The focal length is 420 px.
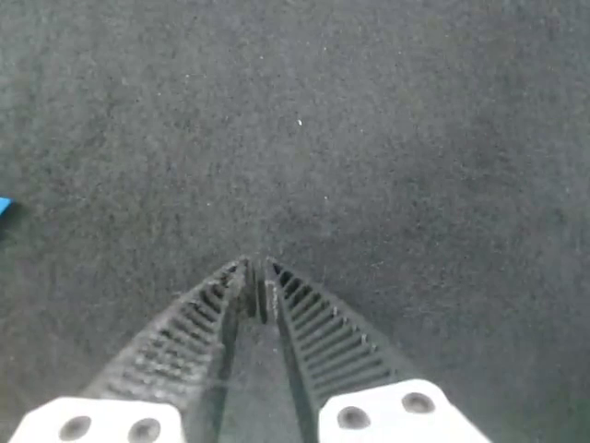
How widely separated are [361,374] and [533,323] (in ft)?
0.32

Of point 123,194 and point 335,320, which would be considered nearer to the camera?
point 335,320

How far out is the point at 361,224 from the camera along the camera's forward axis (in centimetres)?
14.9

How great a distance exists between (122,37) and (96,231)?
7.0 centimetres

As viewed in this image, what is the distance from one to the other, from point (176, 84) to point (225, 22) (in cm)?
2.9

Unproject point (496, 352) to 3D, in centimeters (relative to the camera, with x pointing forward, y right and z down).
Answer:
(14.8, 7.3, 4.8)

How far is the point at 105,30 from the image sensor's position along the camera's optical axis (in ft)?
0.50

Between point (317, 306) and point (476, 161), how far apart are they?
0.284ft

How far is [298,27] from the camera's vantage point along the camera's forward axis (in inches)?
6.01

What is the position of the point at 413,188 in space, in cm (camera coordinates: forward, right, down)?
(15.0, 4.4, -0.9)

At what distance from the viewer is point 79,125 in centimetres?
14.9

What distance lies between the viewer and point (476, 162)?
15.1cm

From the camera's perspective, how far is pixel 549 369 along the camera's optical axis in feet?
0.49

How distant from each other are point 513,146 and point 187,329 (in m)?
0.13

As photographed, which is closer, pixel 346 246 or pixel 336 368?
pixel 336 368

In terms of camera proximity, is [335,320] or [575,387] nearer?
[335,320]

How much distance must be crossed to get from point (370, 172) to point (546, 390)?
9.9 cm

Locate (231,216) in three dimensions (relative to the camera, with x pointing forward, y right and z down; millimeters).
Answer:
(149, -21, 0)

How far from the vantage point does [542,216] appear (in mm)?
151

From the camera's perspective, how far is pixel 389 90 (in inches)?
5.98

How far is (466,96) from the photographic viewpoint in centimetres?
15.2
